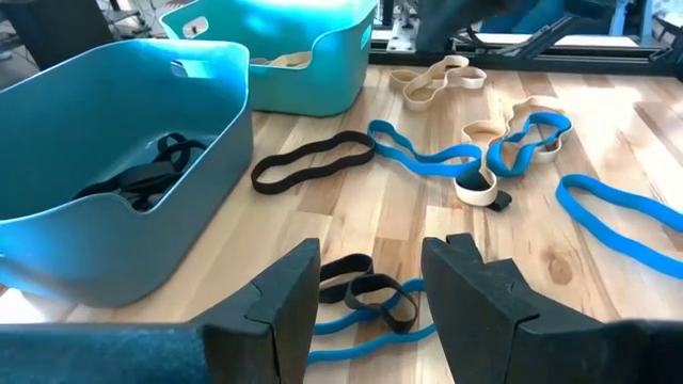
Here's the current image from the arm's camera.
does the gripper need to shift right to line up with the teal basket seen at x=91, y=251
no
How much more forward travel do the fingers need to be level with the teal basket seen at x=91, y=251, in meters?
0.091 meters
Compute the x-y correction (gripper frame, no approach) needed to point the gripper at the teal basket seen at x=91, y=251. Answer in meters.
left 0.168 meters, down 0.050 meters
